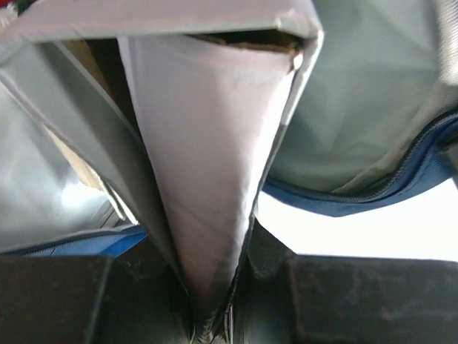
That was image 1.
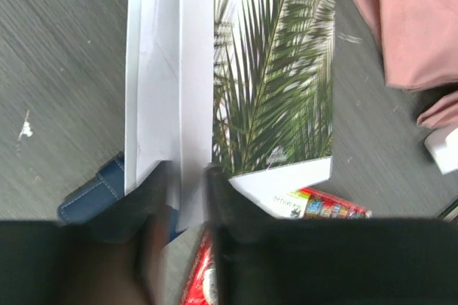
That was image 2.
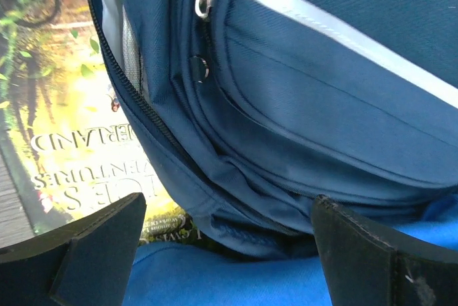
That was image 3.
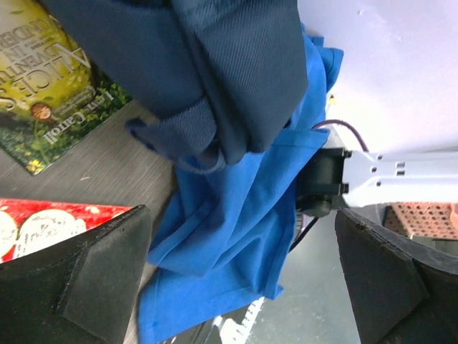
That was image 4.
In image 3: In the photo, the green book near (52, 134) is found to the left of the gripper.
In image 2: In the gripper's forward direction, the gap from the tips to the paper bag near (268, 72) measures 66mm.
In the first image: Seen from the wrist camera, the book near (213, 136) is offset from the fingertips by 2mm to the right.
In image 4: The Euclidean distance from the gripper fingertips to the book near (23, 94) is 260mm.
